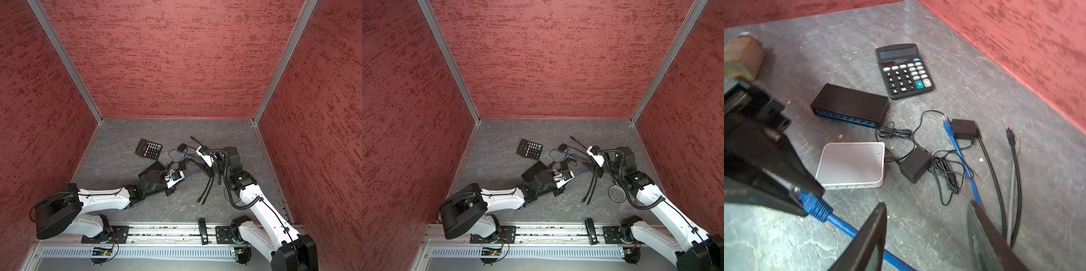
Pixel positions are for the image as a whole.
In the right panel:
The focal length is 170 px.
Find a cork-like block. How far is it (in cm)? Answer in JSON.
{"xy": [738, 56], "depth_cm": 35.1}
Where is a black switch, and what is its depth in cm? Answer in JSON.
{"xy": [850, 104], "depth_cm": 35.0}
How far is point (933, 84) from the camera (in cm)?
43.7
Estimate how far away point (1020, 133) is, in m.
0.402
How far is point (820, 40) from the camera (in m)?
0.499
